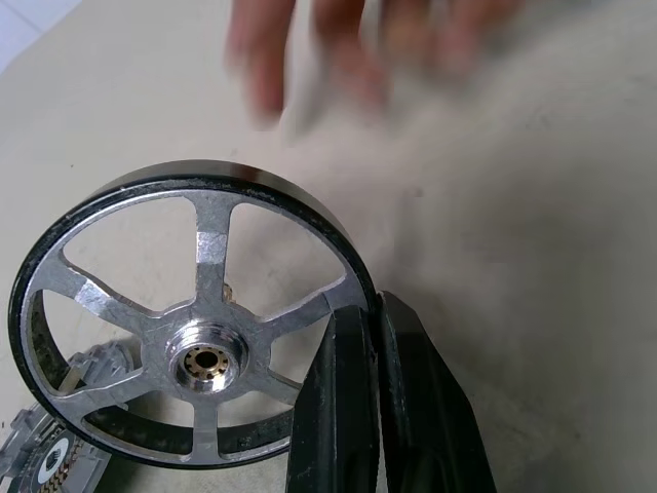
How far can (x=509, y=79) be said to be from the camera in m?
0.154

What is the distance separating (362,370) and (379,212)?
89mm

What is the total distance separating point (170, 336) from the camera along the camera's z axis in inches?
3.61

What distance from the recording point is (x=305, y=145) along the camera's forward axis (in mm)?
187

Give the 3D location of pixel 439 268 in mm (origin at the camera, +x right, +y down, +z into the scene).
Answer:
(38, 7, 132)

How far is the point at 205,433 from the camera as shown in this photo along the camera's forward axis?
0.101 m

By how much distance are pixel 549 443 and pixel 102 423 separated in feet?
0.370

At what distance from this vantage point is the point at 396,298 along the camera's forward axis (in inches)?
3.53

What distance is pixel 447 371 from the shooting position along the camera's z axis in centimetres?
7.2

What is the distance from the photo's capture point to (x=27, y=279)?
8.5 centimetres

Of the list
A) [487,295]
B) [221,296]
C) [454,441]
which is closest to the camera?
[454,441]

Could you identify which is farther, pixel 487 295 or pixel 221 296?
pixel 487 295

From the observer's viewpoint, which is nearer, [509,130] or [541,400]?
[541,400]

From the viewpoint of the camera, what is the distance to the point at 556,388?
103 millimetres

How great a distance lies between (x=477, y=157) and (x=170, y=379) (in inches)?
4.79

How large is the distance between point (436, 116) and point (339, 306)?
0.104 meters

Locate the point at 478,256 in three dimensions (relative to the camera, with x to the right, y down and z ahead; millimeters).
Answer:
(49, 3, 128)

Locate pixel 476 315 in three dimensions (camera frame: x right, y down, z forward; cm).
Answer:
(4.5, 2.1, 12.0)

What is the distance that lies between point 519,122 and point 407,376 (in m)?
0.115

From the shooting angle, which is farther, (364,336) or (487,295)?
(487,295)

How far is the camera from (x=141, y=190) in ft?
0.258

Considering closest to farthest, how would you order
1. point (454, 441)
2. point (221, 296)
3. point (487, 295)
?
point (454, 441)
point (221, 296)
point (487, 295)

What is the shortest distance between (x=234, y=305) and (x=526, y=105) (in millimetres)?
127
